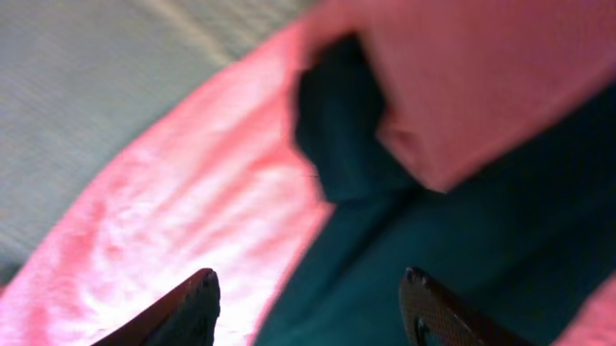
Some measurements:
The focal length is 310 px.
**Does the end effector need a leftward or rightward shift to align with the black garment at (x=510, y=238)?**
right

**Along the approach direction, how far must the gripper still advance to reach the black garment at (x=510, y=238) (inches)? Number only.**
1.8

